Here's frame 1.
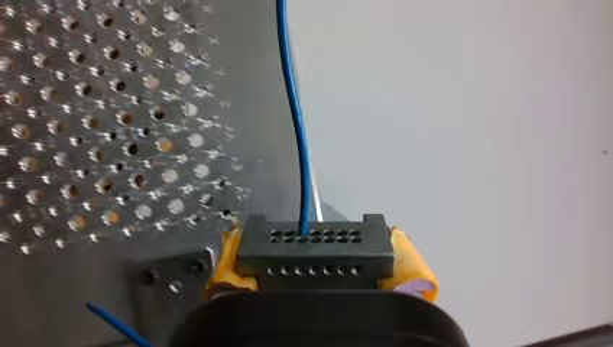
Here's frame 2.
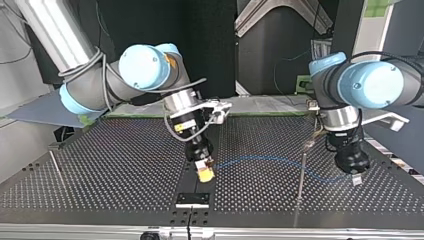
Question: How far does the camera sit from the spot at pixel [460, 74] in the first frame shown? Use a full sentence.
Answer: In camera coordinates, the spot at pixel [460, 74] in the first frame shown has a depth of 32.2 centimeters.

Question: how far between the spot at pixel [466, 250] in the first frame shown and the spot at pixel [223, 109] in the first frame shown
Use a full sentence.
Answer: The distance of the spot at pixel [466, 250] in the first frame shown from the spot at pixel [223, 109] in the first frame shown is about 21.4 centimeters.

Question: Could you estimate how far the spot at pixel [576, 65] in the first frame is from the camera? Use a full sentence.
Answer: The camera sees the spot at pixel [576, 65] in the first frame at a depth of 34.4 centimeters.

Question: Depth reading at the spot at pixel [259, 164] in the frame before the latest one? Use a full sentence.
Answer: From the lens, the spot at pixel [259, 164] in the frame before the latest one is about 29.0 centimeters away.

